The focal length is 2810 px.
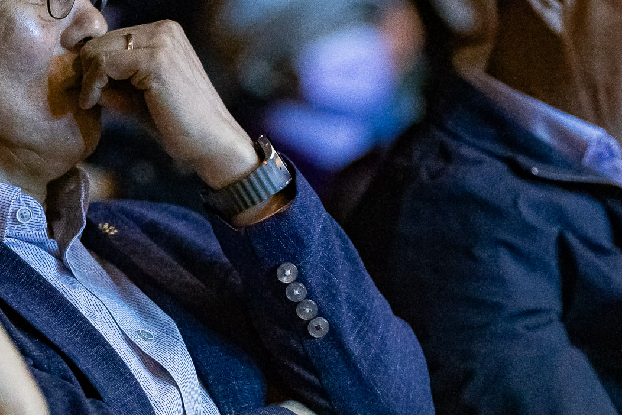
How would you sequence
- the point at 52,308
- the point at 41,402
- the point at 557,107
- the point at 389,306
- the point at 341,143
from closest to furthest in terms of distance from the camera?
the point at 41,402
the point at 52,308
the point at 389,306
the point at 557,107
the point at 341,143

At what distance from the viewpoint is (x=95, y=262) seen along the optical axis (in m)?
3.55

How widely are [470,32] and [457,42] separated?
4.2 inches

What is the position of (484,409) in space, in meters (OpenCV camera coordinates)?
(0.24, 0.28, 3.85)

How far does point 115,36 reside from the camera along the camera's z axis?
132 inches

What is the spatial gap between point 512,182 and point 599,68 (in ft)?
1.17

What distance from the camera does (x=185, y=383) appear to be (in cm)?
341

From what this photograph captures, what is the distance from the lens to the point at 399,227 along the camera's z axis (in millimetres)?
4117

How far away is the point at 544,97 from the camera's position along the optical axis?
14.9ft

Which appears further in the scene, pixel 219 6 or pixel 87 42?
pixel 219 6

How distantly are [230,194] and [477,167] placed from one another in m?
0.95

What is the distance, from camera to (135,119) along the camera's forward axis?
5.56 metres

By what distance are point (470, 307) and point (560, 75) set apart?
0.69 metres

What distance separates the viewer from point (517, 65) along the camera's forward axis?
4.66 metres

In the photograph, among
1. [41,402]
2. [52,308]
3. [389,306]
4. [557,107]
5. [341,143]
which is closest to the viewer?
[41,402]

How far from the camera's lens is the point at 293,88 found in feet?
22.2

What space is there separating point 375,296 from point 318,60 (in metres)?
3.39

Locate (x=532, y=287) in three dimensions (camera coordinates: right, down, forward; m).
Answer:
(0.32, 0.11, 4.03)

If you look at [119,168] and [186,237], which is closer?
[186,237]

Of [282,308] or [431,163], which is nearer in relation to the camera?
[282,308]

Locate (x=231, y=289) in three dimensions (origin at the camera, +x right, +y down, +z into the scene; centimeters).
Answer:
(-10, 11, 368)

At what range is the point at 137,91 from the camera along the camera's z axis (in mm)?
3420

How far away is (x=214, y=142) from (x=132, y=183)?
78.1 inches
